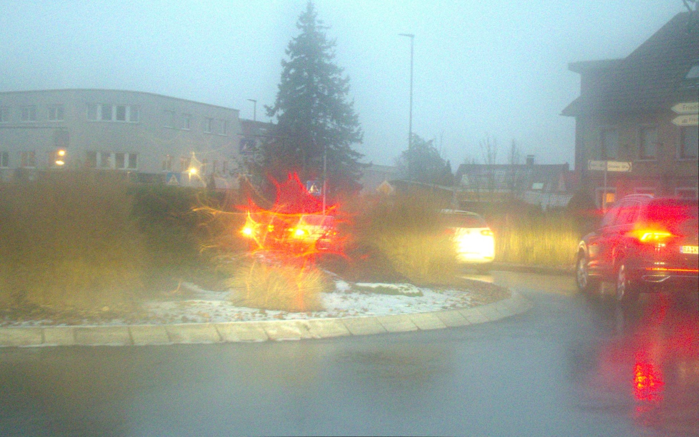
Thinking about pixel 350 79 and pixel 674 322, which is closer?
pixel 674 322

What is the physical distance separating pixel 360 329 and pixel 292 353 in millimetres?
841

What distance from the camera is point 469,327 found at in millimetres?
14072

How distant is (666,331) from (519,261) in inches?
625

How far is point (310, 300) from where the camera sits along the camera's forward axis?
1336cm

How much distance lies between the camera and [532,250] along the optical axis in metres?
33.7

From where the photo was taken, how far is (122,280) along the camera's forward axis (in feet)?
41.2

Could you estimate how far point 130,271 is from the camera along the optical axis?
41.2ft

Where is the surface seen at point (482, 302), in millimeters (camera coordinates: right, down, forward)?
(1694, 1095, 15553)

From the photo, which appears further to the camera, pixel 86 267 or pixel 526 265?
pixel 526 265

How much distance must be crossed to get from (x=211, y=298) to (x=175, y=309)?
83 cm

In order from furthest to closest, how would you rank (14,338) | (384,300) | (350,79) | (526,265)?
1. (350,79)
2. (526,265)
3. (384,300)
4. (14,338)

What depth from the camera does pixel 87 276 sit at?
12434 mm

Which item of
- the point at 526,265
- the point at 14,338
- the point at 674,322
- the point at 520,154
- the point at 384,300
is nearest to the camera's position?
the point at 14,338

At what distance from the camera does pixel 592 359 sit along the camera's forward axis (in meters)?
32.5

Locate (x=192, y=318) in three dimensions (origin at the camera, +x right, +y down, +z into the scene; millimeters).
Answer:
(-1533, 1025, 12337)

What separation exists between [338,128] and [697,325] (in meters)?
62.6

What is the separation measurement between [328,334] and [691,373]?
7068 mm

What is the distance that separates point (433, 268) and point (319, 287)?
4719mm

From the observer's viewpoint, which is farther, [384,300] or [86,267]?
[384,300]

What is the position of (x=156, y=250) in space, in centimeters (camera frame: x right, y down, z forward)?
(-202, 38, 1325)

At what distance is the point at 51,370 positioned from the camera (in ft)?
40.7

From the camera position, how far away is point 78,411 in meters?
12.4
